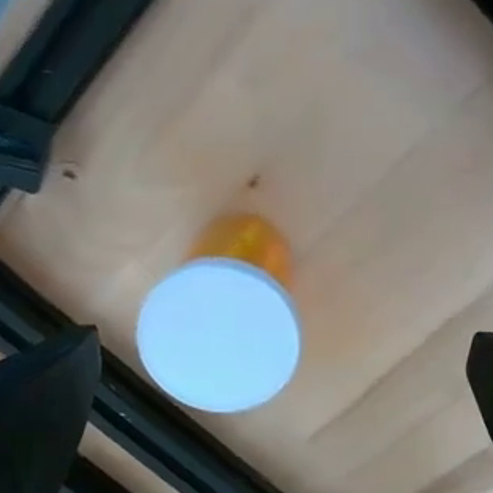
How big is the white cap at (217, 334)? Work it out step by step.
Actual size ≈ 4.5 cm
Opposite edges: (136, 334), (299, 334)
Apparent size = 299 - 136 = 163 px
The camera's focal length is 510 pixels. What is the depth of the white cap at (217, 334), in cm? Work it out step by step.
Depth = focal length · actual size / apparent size = 510 · 4.5 / 163 = 14.1 cm
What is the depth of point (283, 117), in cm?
18.2
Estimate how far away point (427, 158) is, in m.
0.182
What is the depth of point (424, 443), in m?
0.224
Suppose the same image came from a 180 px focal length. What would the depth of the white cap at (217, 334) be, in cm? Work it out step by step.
Depth = focal length · actual size / apparent size = 180 · 4.5 / 163 = 5.0 cm
